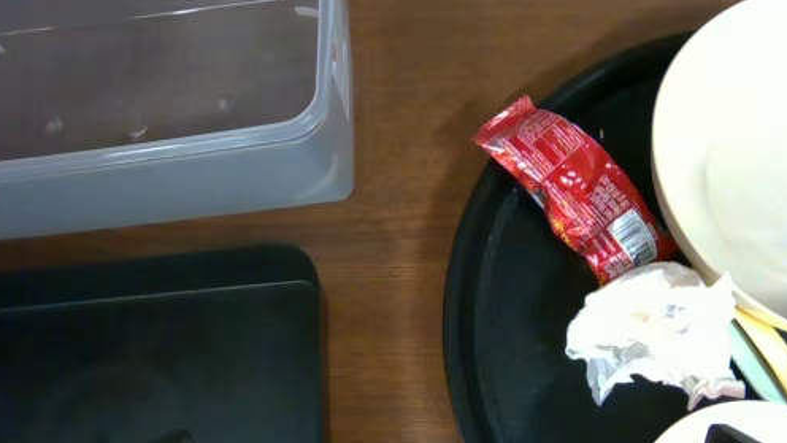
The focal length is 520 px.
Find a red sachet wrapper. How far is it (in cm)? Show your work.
Location: (602, 221)
Edge pixels: (547, 217), (612, 161)
Size in pixels = sqrt((612 - 547)^2 + (217 - 161)^2) = 86 px
Physical size: about 4.6 cm
Depth = focal length * physical size / size in pixels = 520 * 4.6 / 86 = 27.8 cm
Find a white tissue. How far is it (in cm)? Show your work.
Location: (648, 329)
Edge pixels: (566, 349), (727, 329)
Size in pixels = sqrt((727 - 566)^2 + (349 - 329)^2) = 162 px
Physical size: about 7.8 cm
Depth = focal length * physical size / size in pixels = 520 * 7.8 / 162 = 25.0 cm
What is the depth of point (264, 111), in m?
0.338
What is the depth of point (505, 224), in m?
0.296
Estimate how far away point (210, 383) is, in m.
0.285
